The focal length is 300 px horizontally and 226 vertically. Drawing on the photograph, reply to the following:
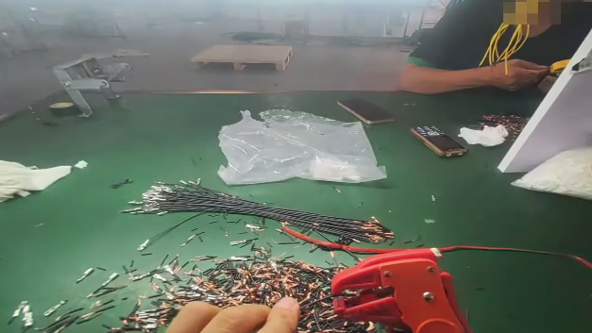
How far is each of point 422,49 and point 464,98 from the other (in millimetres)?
218

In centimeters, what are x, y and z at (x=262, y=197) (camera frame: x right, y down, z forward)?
(-4.7, 6.0, 42.9)

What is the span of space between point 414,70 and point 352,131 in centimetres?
41.8

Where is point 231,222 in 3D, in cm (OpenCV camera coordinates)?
(-8.1, 9.5, 38.3)

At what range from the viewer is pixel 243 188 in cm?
45.9

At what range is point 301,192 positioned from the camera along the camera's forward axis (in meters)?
0.438

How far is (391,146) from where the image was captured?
0.558 meters

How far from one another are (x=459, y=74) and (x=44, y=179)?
34.62 inches

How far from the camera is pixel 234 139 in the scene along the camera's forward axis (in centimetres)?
50.6

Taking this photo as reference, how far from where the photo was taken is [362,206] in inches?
15.80

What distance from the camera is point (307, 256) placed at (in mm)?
325

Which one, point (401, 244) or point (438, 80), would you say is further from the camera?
point (438, 80)

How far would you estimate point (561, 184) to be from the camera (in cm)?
38.2

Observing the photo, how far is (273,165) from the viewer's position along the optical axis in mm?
467

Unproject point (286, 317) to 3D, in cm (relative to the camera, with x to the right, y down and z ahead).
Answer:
(-0.5, 10.6, 15.3)

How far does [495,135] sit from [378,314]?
54.1 cm

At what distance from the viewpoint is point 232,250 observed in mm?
340

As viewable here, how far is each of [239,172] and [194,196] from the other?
0.245 feet

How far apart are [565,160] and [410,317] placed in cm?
41.1
